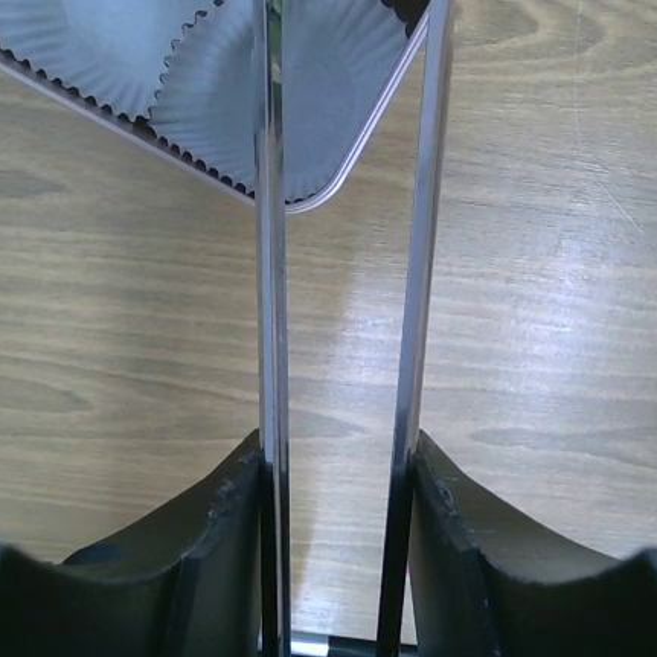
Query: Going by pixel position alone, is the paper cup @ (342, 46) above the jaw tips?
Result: Yes.
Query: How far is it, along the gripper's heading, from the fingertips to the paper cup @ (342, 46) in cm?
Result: 12.3 cm more.
